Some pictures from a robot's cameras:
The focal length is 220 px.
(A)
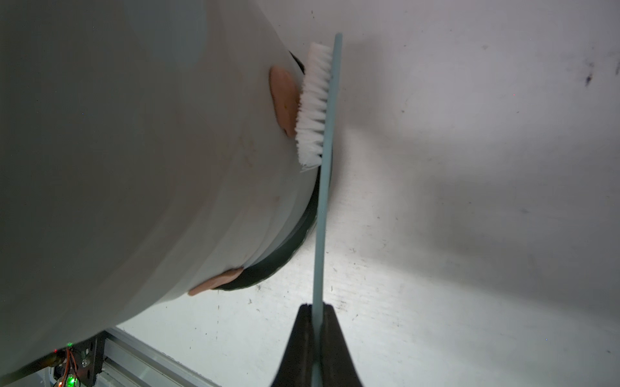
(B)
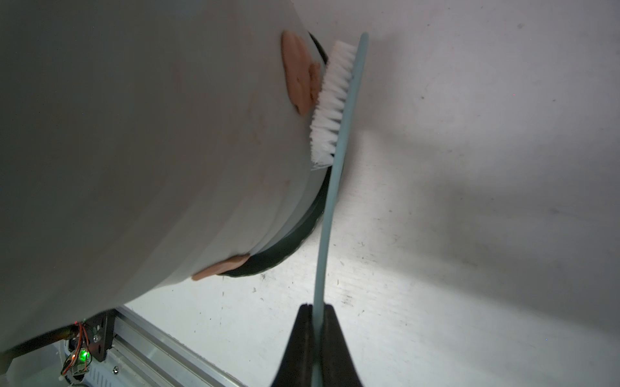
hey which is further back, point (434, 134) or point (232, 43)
point (434, 134)

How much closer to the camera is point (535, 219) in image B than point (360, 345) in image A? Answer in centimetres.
4.2

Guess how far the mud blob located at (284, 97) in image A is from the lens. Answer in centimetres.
9.8

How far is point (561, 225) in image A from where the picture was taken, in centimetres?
13.1

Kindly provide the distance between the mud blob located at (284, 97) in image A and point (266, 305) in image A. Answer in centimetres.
17.5

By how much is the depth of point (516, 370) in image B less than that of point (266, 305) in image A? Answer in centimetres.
7.3

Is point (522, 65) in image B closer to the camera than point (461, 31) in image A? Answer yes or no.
Yes.

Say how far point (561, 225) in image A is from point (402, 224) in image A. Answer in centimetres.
8.9

